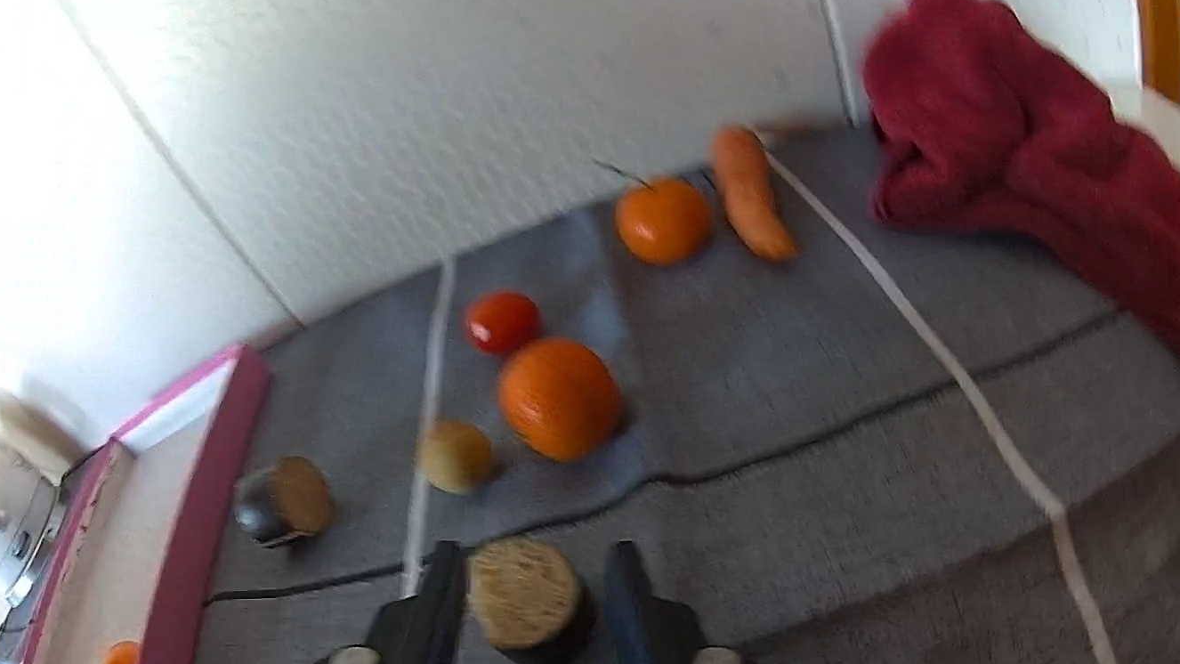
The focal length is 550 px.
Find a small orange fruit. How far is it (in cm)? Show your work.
Pixel: (558, 397)
Edge pixels: (516, 353), (604, 441)
Size in the image = √((604 - 516)² + (441 - 353)²) = 124 px
True size ≈ 4.0 cm
Depth = focal length · true size / size in the image = 550 · 4.0 / 124 = 17.7 cm
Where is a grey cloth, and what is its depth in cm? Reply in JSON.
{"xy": [801, 473], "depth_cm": 14.4}
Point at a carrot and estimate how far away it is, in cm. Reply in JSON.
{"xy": [741, 165], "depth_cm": 22.3}
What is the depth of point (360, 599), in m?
0.18
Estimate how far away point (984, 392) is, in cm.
12.8
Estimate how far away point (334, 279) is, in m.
0.34
